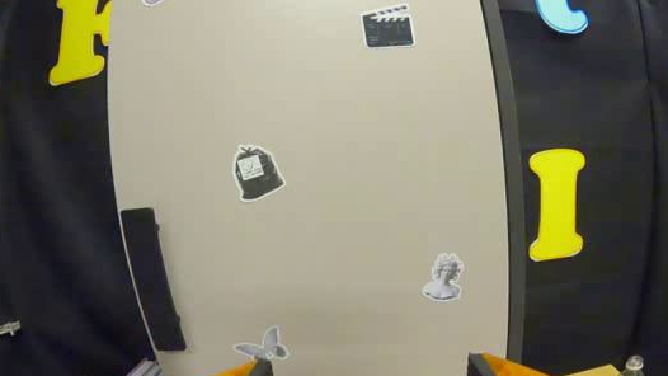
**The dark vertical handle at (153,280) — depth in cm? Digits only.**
30.7

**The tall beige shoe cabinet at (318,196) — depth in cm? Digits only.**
32.2

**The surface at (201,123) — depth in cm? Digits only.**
31.0

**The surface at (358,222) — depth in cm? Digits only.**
32.6

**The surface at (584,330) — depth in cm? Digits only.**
79.2

